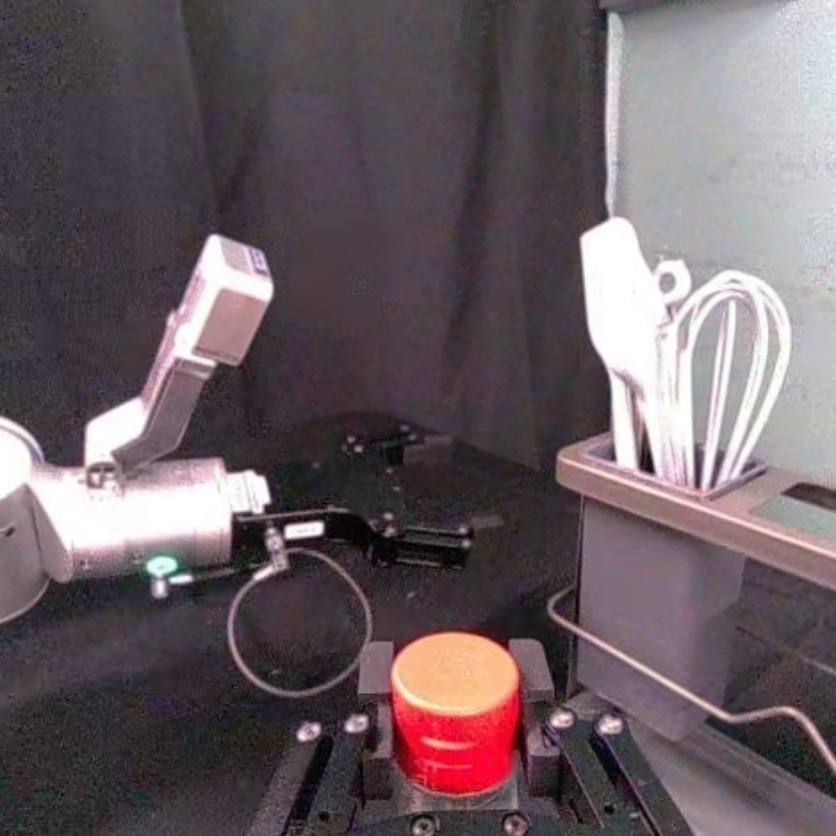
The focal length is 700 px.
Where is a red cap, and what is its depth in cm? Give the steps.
Location: (453, 708)
Edge pixels: (456, 631), (456, 795)
Span in the image = 795 - 631 = 164 px
Actual span: about 2.8 cm
Depth = focal length * actual span / span in the image = 700 * 2.8 / 164 = 12.0 cm
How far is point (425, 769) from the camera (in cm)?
11.8
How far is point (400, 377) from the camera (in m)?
0.901
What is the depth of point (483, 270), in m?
0.896
